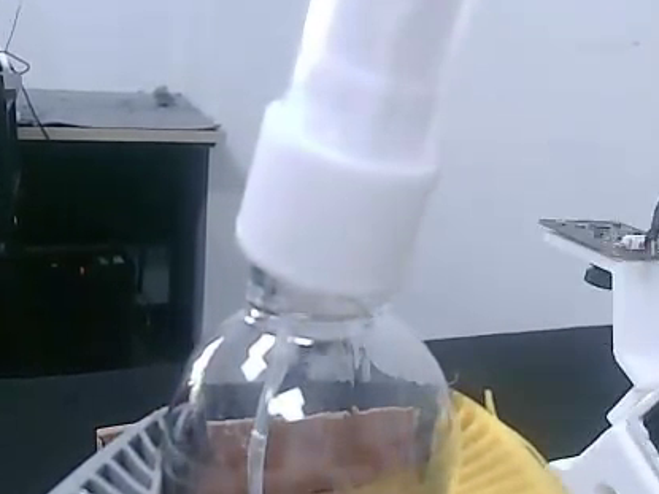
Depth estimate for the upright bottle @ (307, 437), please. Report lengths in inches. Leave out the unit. 3.5
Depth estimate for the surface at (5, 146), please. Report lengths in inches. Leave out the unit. 47.5
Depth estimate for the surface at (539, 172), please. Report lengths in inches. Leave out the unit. 39.9
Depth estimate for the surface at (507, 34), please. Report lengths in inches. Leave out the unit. 41.8
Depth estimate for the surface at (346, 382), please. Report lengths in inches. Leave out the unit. 3.6
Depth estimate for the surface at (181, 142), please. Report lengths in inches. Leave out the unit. 69.7
